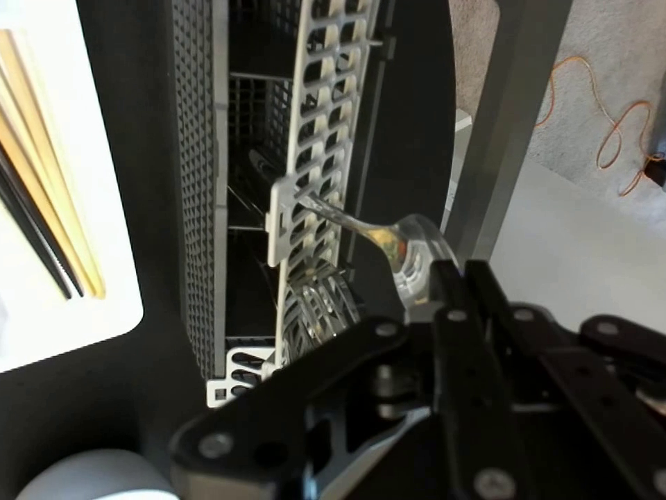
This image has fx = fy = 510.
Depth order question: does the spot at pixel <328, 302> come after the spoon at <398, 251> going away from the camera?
Yes.
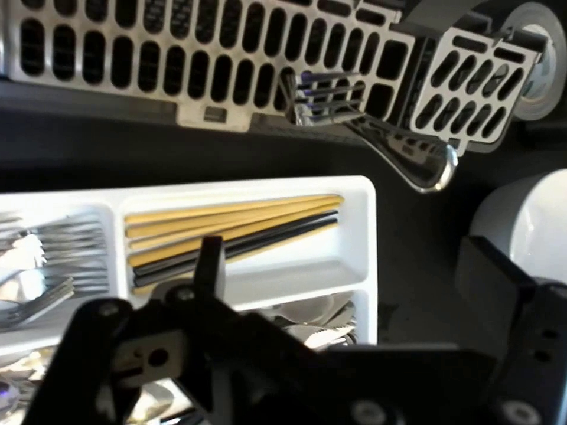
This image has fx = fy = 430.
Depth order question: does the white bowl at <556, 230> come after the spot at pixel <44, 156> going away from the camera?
Yes.
